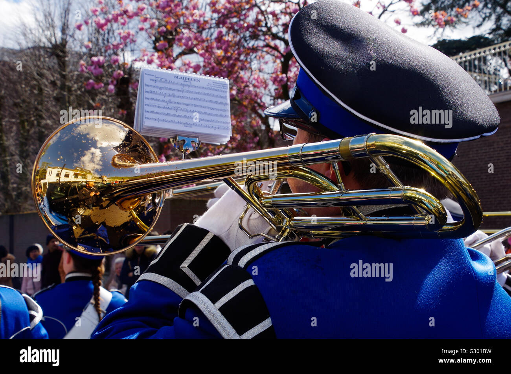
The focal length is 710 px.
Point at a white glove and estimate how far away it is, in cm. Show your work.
Position in the image: (229, 220)
Edges: (209, 208), (263, 237)
Apparent size = √((263 - 209)² + (237 - 208)²) = 61 px
Real size ≈ 9.8 cm
Depth = focal length · real size / apparent size = 710 · 9.8 / 61 = 114.1 cm
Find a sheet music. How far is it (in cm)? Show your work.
Position in the image: (183, 105)
Edges: (137, 96), (230, 115)
Apparent size = √((230 - 137)² + (115 - 96)²) = 95 px
Real size ≈ 17.8 cm
Depth = focal length · real size / apparent size = 710 · 17.8 / 95 = 133.0 cm
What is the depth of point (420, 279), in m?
0.932
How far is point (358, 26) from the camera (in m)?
0.997
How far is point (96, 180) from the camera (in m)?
1.210
